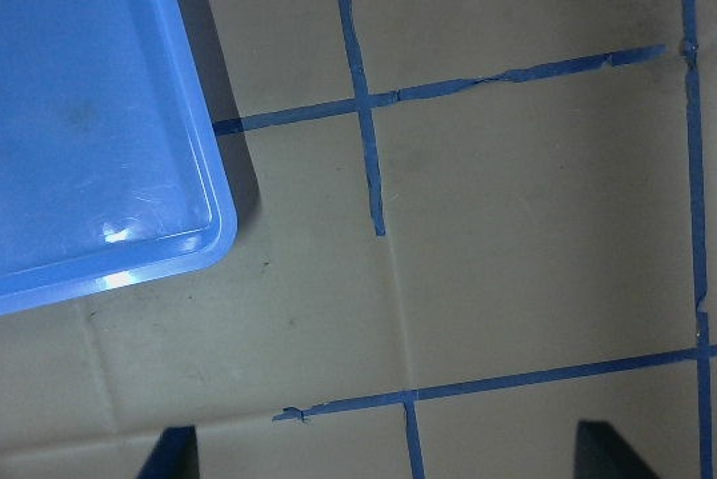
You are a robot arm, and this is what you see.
If the end effector should aim straight at the blue tray @ <65, 179>, what in-plane move is needed (cm)? Answer in JSON. Use signs: + is left and up.
=> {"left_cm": 22.0, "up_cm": 4.9}
What's the camera's distance to the blue tray @ <65, 179> (cm)? Answer in JSON.
=> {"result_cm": 47.4}
